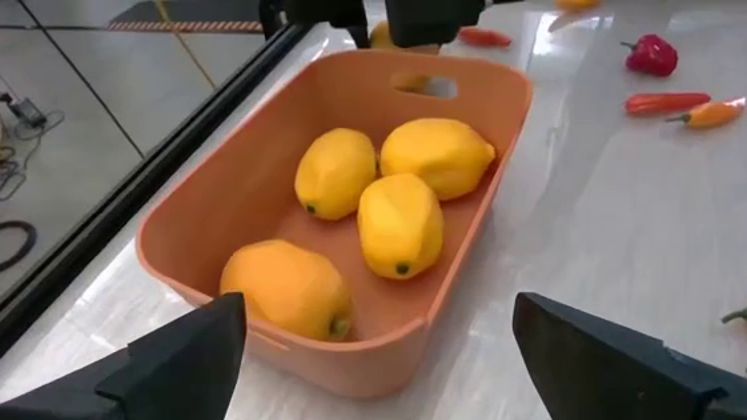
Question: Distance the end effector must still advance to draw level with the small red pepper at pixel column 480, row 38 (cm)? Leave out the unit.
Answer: 37.5

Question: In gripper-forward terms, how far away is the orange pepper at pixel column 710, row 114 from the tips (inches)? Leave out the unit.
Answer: 8.3

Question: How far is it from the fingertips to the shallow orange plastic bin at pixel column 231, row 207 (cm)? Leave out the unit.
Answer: 16.8

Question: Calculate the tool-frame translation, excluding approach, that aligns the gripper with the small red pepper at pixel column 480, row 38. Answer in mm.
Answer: right by 125 / up by 102

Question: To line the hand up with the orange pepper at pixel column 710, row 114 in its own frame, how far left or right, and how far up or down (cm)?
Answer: right by 24.2 / up by 3.9

